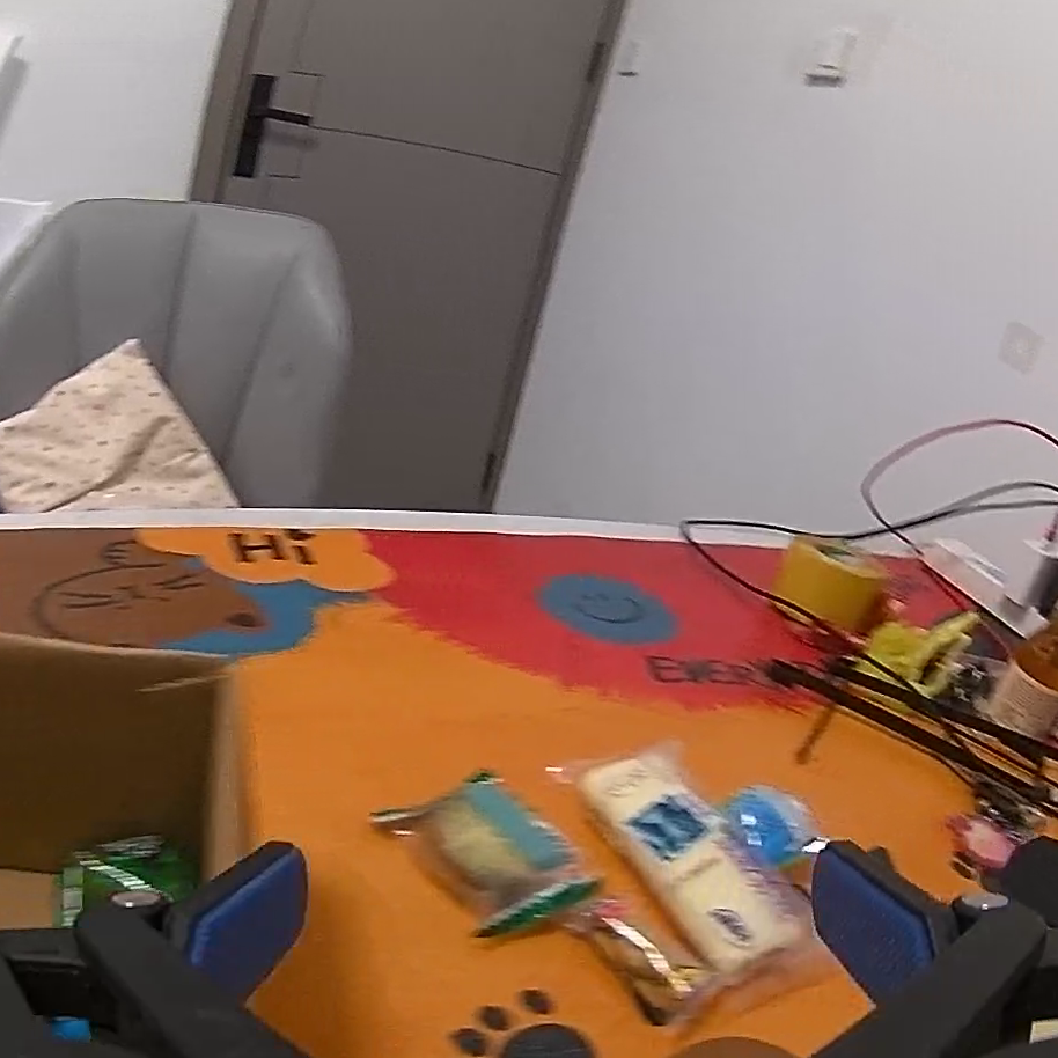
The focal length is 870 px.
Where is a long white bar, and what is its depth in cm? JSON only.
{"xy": [688, 858], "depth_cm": 34.4}
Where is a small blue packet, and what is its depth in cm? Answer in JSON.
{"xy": [765, 823], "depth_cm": 37.5}
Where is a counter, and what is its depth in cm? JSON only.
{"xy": [387, 705], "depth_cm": 42.7}
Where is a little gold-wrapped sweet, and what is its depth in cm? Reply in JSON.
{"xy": [649, 962], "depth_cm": 30.4}
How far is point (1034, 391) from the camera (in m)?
0.875
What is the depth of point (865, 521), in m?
1.138
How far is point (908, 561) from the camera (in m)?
0.856
